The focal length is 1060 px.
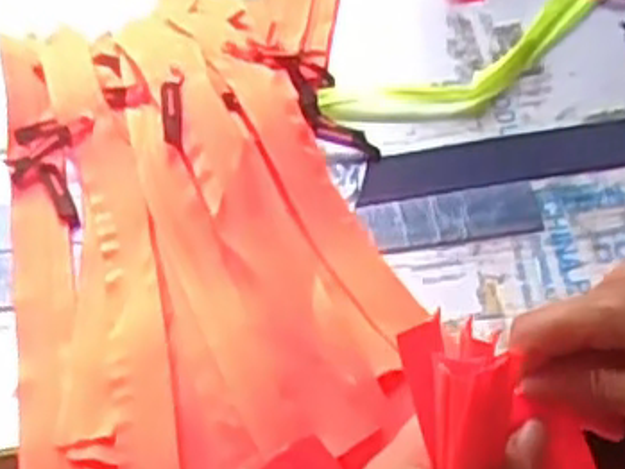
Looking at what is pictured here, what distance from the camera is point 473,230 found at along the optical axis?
0.62 m

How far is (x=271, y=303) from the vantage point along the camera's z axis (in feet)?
1.82

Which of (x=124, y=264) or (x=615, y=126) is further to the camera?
(x=615, y=126)

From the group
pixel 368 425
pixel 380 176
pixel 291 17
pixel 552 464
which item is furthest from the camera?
pixel 291 17

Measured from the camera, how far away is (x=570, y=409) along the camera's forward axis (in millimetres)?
413

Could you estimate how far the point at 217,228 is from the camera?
578 millimetres

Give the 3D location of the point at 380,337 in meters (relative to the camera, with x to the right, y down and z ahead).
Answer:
(0.036, 0.054, 0.559)

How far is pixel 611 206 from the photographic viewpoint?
2.062ft

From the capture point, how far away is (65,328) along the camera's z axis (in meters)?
0.58

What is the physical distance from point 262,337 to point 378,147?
176mm

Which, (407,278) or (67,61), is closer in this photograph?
(407,278)

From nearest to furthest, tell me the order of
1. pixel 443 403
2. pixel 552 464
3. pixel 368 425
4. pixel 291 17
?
pixel 443 403, pixel 552 464, pixel 368 425, pixel 291 17

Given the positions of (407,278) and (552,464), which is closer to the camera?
(552,464)

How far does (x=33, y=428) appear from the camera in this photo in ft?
1.79

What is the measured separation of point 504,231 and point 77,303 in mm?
246

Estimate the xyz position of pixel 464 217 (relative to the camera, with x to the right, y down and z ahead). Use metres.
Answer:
(0.090, -0.010, 0.626)

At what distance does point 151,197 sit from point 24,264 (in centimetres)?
8.1

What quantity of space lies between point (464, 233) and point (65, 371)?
237 millimetres

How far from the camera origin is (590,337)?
40.2cm

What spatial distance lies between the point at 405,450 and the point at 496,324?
20.2 centimetres

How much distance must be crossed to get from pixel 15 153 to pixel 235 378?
0.734 feet

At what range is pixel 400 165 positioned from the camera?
662 mm

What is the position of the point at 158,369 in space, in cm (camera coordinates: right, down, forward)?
(-8.0, 7.0, 55.3)
